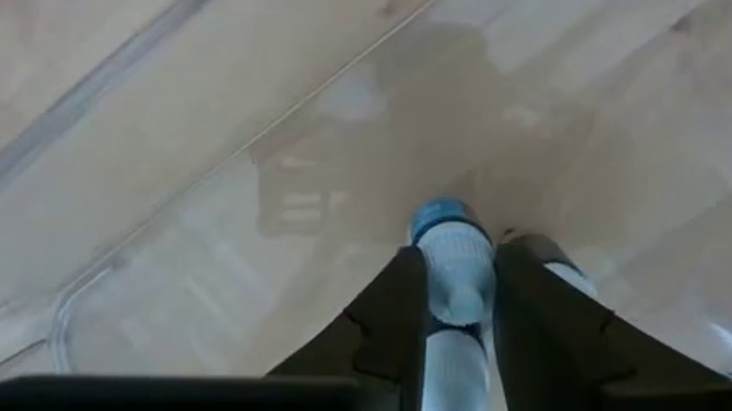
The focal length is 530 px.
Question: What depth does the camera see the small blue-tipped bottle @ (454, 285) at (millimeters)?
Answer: 96 mm

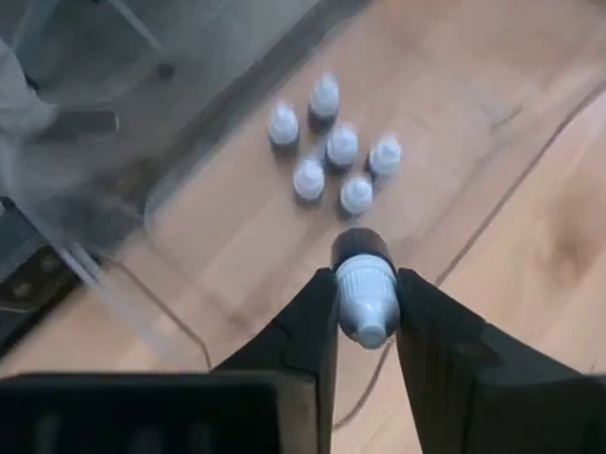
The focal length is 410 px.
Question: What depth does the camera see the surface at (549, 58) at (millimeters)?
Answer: 291 mm

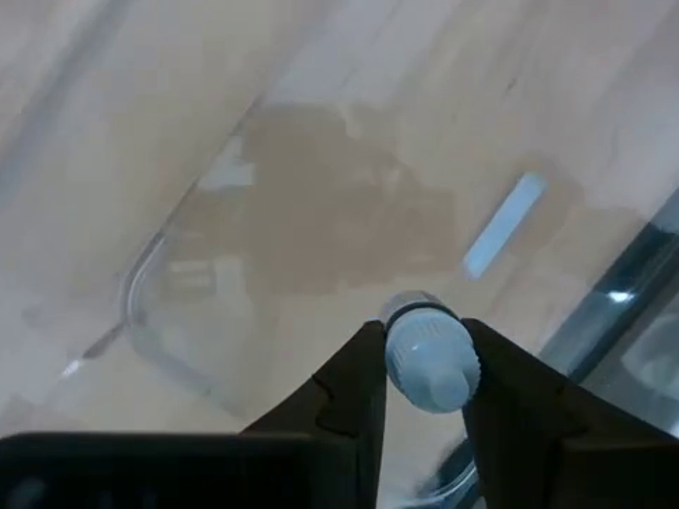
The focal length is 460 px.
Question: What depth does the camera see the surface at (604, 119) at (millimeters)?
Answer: 149 mm

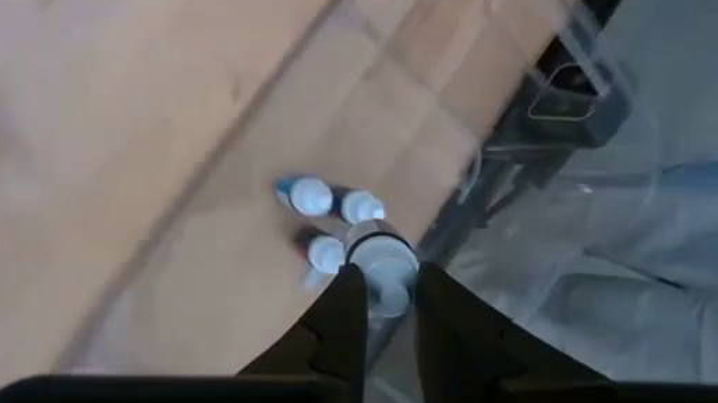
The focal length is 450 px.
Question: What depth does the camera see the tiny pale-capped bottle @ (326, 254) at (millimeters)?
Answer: 222 mm

